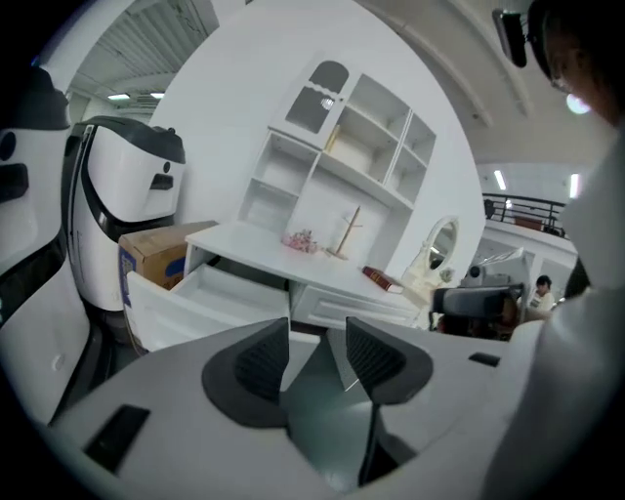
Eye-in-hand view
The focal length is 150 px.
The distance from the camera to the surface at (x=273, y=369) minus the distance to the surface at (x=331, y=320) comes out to -17.6 in.
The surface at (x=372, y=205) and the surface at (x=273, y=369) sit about 46.1 in from each other.
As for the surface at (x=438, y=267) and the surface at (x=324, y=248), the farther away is the surface at (x=438, y=267).
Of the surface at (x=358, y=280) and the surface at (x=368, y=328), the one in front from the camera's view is the surface at (x=368, y=328).
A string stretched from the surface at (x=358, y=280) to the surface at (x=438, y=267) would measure 57.0 in.
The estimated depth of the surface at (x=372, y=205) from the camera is 42.0 in.
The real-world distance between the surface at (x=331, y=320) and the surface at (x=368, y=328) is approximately 20.1 in.
